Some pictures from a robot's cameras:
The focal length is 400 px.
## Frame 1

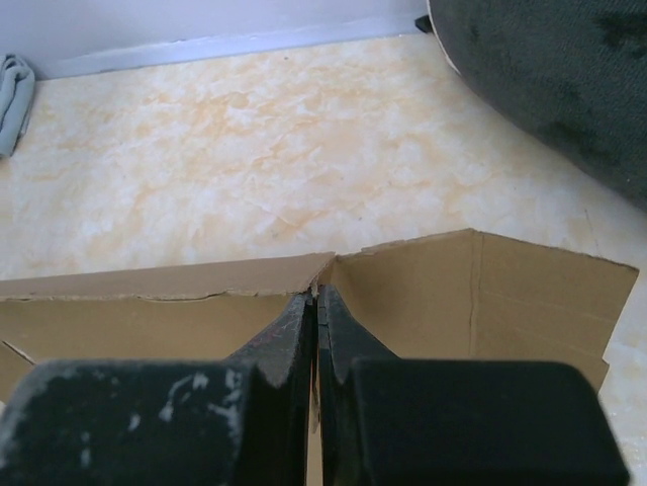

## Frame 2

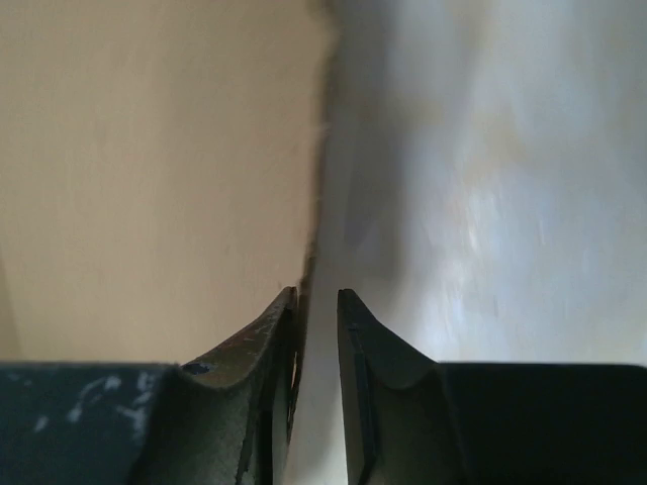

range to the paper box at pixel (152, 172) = 162 millimeters
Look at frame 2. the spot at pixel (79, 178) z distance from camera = 169 millimeters
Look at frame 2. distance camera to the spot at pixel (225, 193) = 159 millimeters
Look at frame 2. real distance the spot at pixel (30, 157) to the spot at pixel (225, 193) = 89 millimeters
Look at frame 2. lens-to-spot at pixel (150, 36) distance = 143 millimeters
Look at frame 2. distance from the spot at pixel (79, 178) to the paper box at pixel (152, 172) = 35 millimeters
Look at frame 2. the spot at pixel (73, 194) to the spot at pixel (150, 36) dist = 77 millimeters
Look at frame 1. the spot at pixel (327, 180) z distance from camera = 408 millimeters
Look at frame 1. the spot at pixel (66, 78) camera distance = 614 millimeters
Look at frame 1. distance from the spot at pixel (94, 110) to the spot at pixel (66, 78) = 117 millimeters
